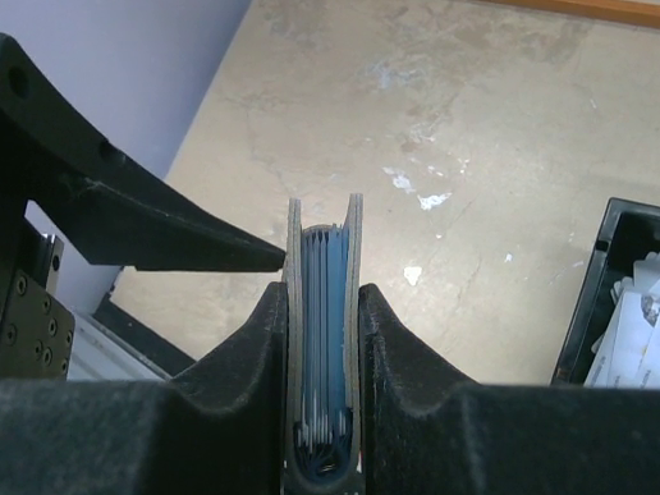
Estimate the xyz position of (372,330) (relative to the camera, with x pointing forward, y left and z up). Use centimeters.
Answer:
(10.8, -0.9, -1.8)

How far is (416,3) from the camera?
522 millimetres

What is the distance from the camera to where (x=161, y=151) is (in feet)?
2.063

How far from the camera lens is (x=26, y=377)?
0.152 meters

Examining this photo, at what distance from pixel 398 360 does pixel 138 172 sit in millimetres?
108

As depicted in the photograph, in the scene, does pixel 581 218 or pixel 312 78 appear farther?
pixel 312 78

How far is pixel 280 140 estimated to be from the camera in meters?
0.558

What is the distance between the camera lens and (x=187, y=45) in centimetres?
60.2

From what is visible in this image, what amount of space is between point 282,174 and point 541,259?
27.8 centimetres

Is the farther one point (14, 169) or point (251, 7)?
point (251, 7)

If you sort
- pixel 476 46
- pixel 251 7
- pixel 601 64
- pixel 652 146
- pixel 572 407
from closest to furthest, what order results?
pixel 572 407 → pixel 652 146 → pixel 601 64 → pixel 476 46 → pixel 251 7

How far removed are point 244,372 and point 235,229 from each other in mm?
102

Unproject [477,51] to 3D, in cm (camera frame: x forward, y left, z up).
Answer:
(48.3, -14.3, 19.0)

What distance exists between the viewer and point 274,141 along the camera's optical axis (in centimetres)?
56.1

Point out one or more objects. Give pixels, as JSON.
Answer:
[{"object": "black bin", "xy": [610, 261]}]

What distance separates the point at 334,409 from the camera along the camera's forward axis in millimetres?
119

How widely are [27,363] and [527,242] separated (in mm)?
381

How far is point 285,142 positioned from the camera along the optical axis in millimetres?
554
